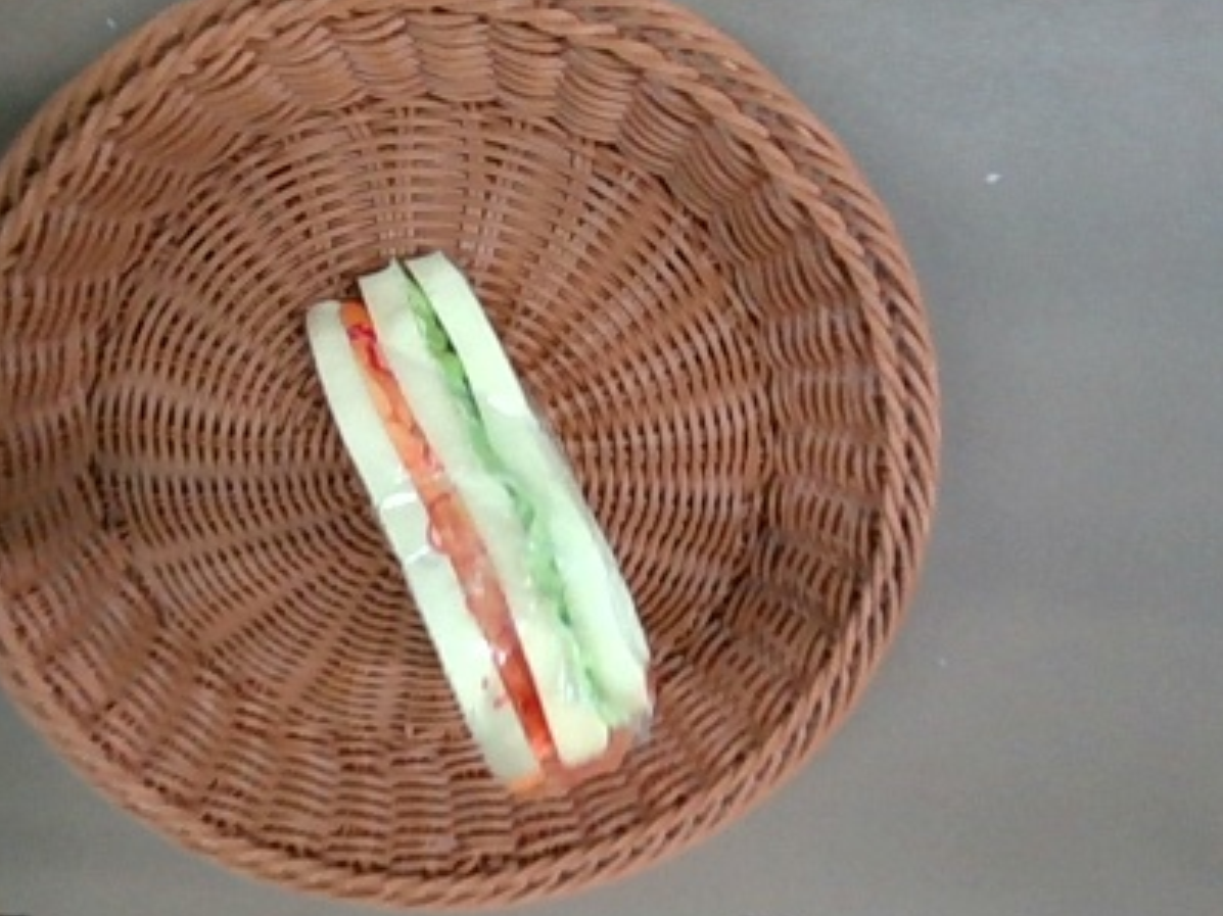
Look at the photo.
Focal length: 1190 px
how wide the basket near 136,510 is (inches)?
roughly 11.3 inches
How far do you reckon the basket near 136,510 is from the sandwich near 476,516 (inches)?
roughly 5.5 inches
